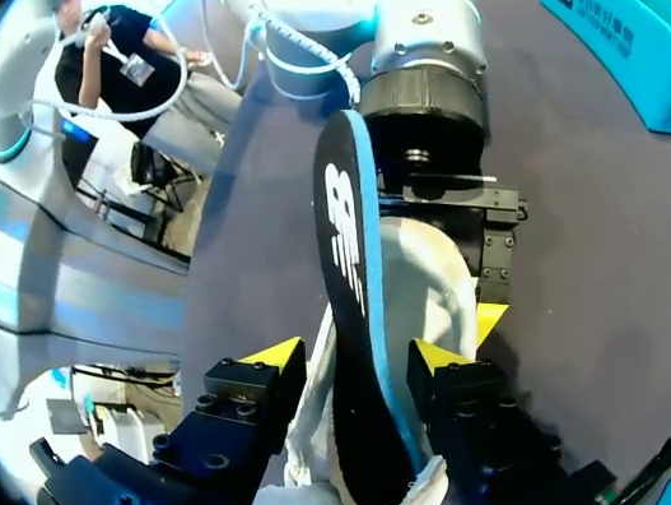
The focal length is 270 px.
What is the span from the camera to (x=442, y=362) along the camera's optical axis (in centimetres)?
8.6

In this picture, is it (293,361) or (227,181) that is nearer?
(293,361)

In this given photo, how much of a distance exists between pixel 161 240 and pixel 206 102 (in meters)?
1.54

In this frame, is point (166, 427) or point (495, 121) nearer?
point (495, 121)

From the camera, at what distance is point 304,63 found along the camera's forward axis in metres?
0.23

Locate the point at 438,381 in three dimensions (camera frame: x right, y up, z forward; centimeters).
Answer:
(3.3, -4.3, 7.5)

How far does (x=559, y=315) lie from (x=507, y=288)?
0.235 feet

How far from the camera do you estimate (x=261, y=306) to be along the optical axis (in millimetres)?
280

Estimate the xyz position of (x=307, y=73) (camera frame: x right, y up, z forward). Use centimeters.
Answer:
(-3.4, 19.0, 23.9)

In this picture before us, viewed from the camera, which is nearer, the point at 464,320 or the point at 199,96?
the point at 464,320

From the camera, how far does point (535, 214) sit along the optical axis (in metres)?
0.18

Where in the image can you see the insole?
[359, 311]

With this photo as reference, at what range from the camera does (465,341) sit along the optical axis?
0.11 metres

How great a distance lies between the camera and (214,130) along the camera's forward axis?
1.10m

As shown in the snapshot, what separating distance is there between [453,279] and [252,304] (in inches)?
9.16

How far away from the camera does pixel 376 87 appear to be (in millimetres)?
107

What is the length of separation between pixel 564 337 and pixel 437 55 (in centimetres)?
22.9

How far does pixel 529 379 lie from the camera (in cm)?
14.7
